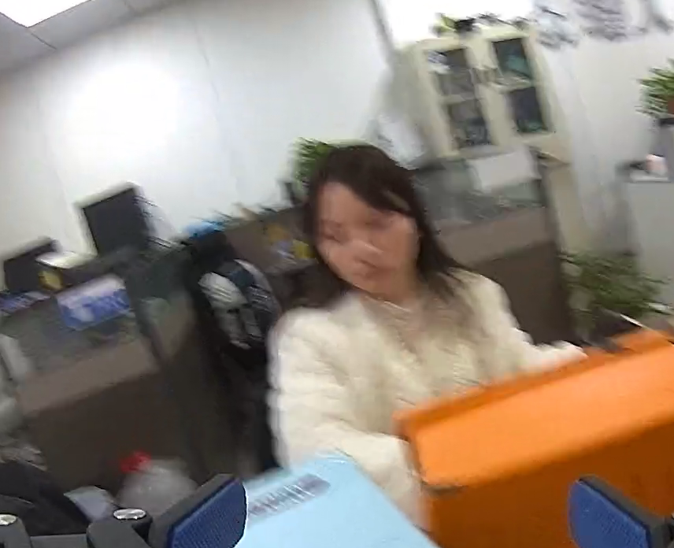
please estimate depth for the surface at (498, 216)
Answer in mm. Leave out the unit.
2406

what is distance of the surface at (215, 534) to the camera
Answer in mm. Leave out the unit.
114

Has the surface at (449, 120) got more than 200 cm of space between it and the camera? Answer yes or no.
Yes.

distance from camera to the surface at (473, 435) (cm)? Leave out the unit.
34.7

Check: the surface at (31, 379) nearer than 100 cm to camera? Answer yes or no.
No.

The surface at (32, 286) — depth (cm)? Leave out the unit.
358.6

